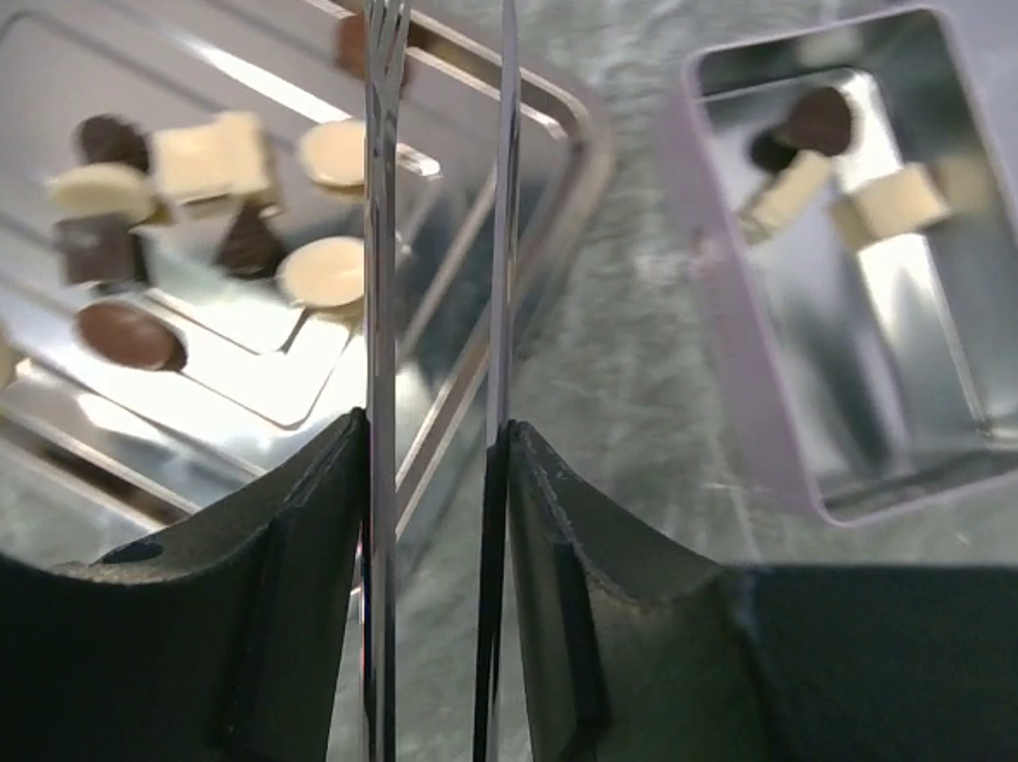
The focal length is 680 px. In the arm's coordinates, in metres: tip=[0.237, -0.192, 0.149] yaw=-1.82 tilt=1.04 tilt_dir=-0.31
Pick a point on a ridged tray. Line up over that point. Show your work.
Ridged tray: at (578, 124)
Going straight down, the gripper lands at: (415, 445)
Offset right in the image ≈ 0.067 m
Offset up in the image ≈ 0.141 m
Image right, in the arm's axes = (cos(yaw), sin(yaw)) = (cos(-1.82), sin(-1.82)) = (-0.247, -0.969)
Image up, in the arm's axes = (-sin(yaw), cos(yaw)) = (0.969, -0.247)
Move = offset right × image right + offset up × image up = 0.067 × (-0.247, -0.969) + 0.141 × (0.969, -0.247) = (0.120, -0.100) m
Goal = tip + move = (0.237, -0.192) + (0.120, -0.100) = (0.357, -0.292) m
Length of the move = √(0.120² + (-0.100)²) = 0.156 m
Lined up before moving (within 0.02 m)? 0.156 ≥ 0.02, so no
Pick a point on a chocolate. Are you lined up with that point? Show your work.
Chocolate: at (207, 159)
Going straight down, the gripper lands at: (415, 445)
Offset right in the image ≈ -0.087 m
Offset up in the image ≈ 0.112 m
Image right, in the arm's axes = (cos(yaw), sin(yaw)) = (cos(-1.82), sin(-1.82)) = (-0.247, -0.969)
Image up, in the arm's axes = (-sin(yaw), cos(yaw)) = (0.969, -0.247)
Move = offset right × image right + offset up × image up = -0.087 × (-0.247, -0.969) + 0.112 × (0.969, -0.247) = (0.130, 0.057) m
Goal = tip + move = (0.237, -0.192) + (0.130, 0.057) = (0.367, -0.135) m
Length of the move = √(0.130² + 0.057²) = 0.142 m
Lined up (within 0.02 m)? 0.142 ≥ 0.02, so no
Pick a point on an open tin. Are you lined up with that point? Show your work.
Open tin: at (699, 245)
Going straight down, the gripper lands at: (415, 445)
Offset right in the image ≈ 0.115 m
Offset up in the image ≈ 0.084 m
Image right, in the arm's axes = (cos(yaw), sin(yaw)) = (cos(-1.82), sin(-1.82)) = (-0.247, -0.969)
Image up, in the arm's axes = (-sin(yaw), cos(yaw)) = (0.969, -0.247)
Move = offset right × image right + offset up × image up = 0.115 × (-0.247, -0.969) + 0.084 × (0.969, -0.247) = (0.053, -0.132) m
Goal = tip + move = (0.237, -0.192) + (0.053, -0.132) = (0.290, -0.324) m
Length of the move = √(0.053² + (-0.132)²) = 0.142 m
Lined up (within 0.02 m)? 0.142 ≥ 0.02, so no
